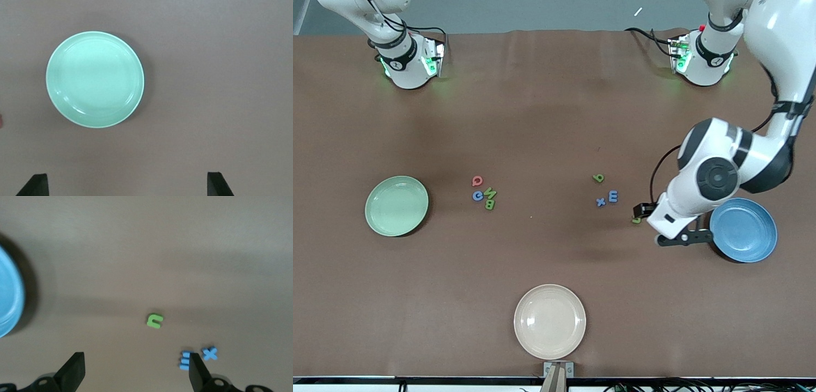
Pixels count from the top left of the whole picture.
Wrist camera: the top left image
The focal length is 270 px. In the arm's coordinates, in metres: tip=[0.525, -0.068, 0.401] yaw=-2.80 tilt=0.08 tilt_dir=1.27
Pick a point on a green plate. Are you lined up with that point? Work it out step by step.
Green plate: pixel (95, 80)
Spot straight below the gripper: (148, 72)
Error right in the picture ≈ -0.111 m
Error up in the picture ≈ -0.015 m
Picture right, in the arm's axes = (cos(yaw), sin(yaw)) = (cos(-2.80), sin(-2.80)) = (-0.942, -0.335)
Picture up, in the arm's axes = (-sin(yaw), cos(yaw)) = (0.335, -0.942)
Move = error right · picture right + error up · picture up = -0.111 · (-0.942, -0.335) + (-0.015) · (0.335, -0.942) = (0.100, 0.051) m
Target = tip + move = (0.525, -0.068) + (0.100, 0.051) = (0.625, -0.017) m
Length of the move = √(0.100² + 0.051²) = 0.112 m
Lined up (within 0.02 m)? 0.112 ≥ 0.02, so no
